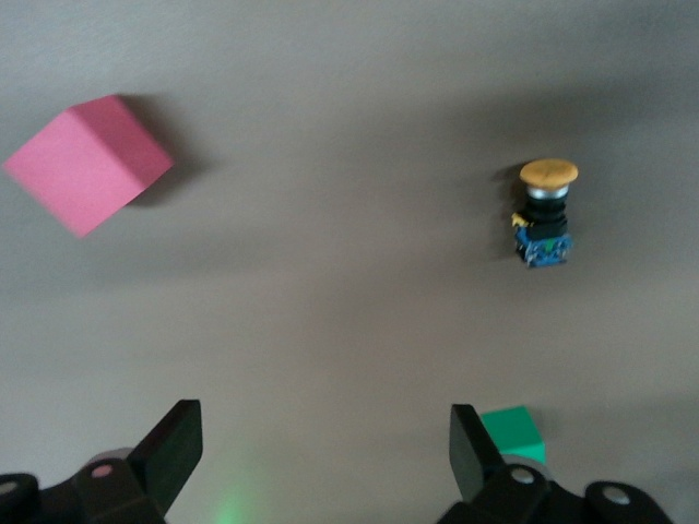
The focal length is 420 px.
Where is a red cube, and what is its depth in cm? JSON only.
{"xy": [89, 162], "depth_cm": 25.0}
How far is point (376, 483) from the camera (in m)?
0.510
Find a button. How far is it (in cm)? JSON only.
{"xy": [543, 212], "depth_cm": 31.9}
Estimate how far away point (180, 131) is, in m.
0.300
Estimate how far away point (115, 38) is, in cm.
27.0
